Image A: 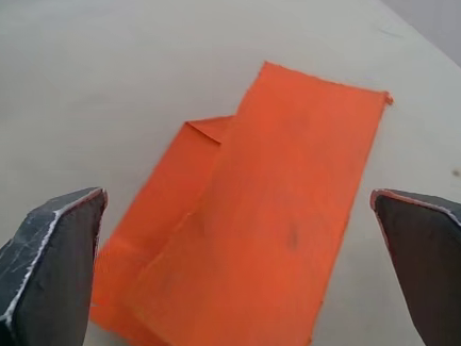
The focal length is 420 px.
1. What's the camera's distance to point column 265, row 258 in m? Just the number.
0.124
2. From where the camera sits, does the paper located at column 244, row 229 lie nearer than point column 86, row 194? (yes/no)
No
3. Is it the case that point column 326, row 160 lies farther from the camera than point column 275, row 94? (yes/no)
No
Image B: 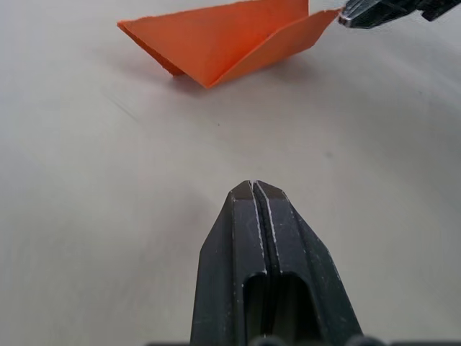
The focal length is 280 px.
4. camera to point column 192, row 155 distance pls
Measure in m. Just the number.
0.153
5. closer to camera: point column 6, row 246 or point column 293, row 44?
point column 6, row 246
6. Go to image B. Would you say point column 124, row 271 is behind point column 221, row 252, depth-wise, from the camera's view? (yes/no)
Yes
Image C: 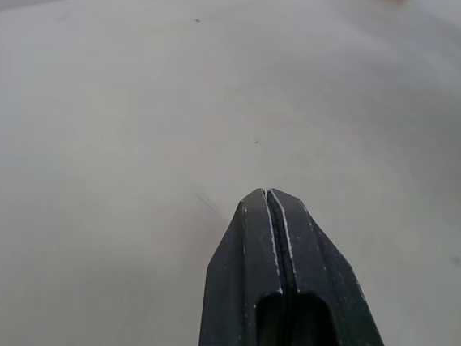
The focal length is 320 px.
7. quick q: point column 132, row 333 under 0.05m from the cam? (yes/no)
No
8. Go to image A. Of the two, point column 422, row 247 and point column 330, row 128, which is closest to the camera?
point column 422, row 247
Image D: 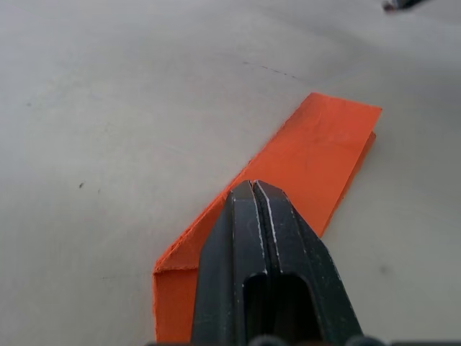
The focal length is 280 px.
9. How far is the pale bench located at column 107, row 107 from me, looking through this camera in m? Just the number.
0.133
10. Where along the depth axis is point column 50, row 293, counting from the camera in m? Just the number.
0.084
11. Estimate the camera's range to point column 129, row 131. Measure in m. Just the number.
0.126
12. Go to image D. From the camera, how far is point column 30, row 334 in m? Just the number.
0.077
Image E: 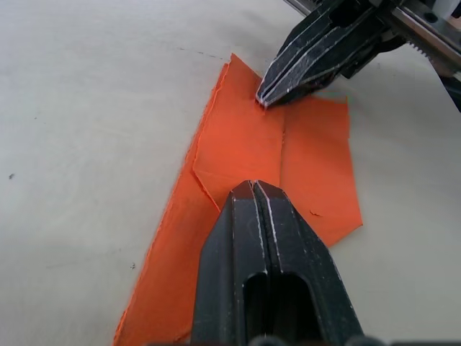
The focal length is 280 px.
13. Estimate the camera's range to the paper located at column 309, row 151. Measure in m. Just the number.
0.129
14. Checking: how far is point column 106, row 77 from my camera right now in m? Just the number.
0.127
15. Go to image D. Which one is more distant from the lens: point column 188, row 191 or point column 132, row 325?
point column 188, row 191
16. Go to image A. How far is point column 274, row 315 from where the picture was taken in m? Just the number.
0.117
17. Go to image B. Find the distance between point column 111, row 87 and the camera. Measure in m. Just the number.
0.165
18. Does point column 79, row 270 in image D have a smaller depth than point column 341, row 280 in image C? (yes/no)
No
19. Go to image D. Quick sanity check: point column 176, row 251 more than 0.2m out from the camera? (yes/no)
No
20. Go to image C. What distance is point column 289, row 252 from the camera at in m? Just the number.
0.064
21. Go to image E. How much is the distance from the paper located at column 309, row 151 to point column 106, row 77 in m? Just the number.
0.098
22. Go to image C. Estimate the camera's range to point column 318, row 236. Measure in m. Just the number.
0.069
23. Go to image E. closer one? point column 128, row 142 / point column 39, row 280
point column 39, row 280
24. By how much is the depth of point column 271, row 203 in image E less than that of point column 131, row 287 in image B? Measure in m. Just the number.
0.038
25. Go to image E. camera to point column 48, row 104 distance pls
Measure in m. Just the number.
0.109
